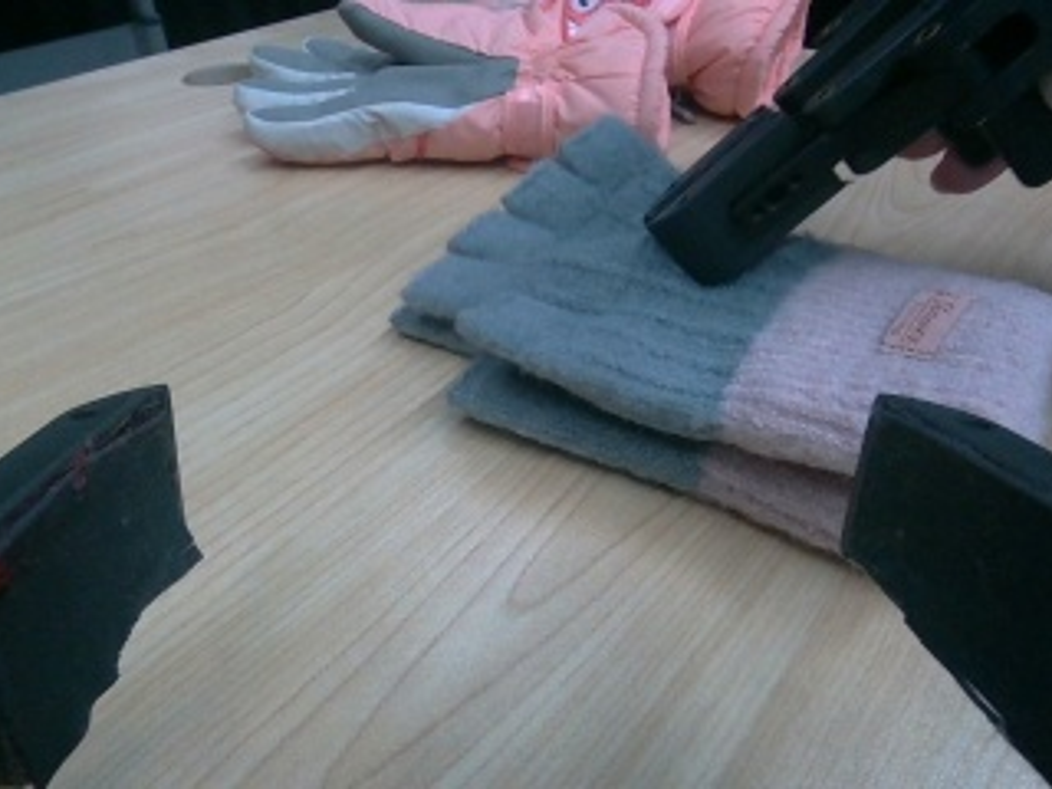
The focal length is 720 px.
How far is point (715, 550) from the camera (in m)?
0.154
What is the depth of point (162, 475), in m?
0.092
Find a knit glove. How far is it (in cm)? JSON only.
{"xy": [754, 363], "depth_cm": 15.8}
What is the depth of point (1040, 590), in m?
0.062
